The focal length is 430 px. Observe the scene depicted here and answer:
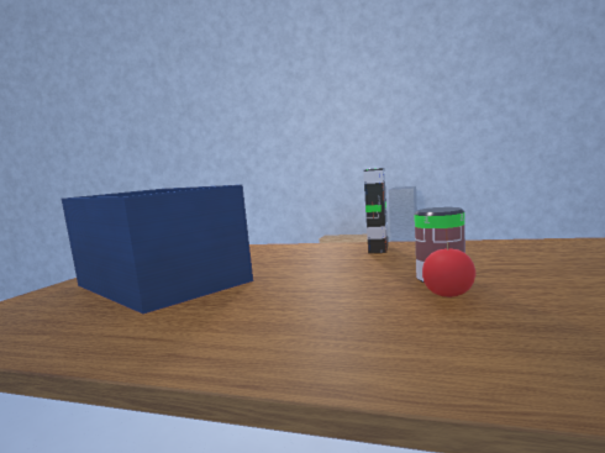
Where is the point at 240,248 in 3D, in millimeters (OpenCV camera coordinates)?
(-106, 39, 736)

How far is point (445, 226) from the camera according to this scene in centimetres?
61.8

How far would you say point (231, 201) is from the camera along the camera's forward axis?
0.721 metres

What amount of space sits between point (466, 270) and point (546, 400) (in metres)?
0.245

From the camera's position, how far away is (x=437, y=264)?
557 millimetres

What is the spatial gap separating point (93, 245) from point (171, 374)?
400 millimetres

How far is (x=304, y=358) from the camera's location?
16.85 inches

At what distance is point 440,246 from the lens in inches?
24.54

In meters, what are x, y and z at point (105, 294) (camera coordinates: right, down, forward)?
(-0.333, 0.116, 0.731)

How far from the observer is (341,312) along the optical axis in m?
0.553

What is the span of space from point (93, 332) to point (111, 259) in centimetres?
14.7

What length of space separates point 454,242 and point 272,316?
0.942 feet

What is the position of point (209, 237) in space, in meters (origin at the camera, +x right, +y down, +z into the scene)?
(-0.150, 0.019, 0.695)

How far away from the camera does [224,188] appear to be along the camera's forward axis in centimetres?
71.1

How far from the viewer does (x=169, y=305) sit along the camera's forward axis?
65.1cm

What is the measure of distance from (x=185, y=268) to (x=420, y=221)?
1.200 ft

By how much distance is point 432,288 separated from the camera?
1.857ft
